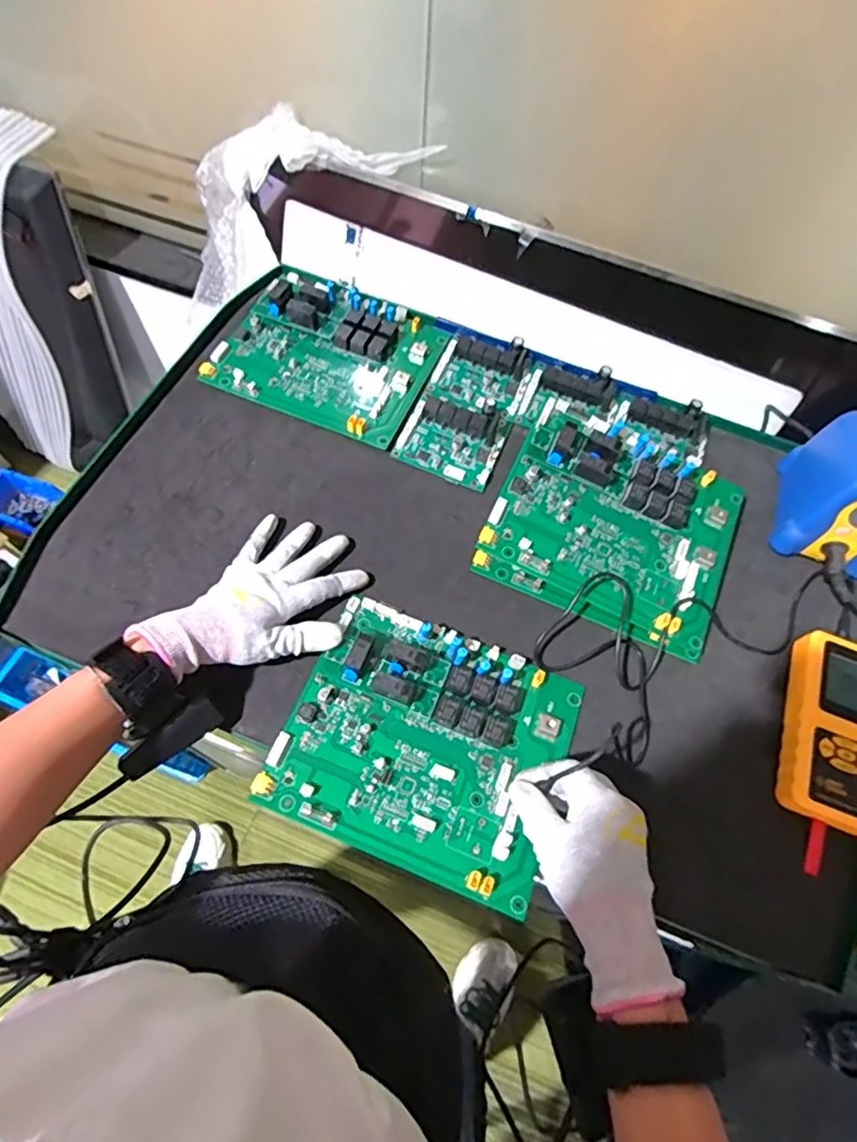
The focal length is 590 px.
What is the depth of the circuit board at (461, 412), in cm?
58.2
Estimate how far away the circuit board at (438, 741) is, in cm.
42.9
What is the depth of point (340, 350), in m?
0.58
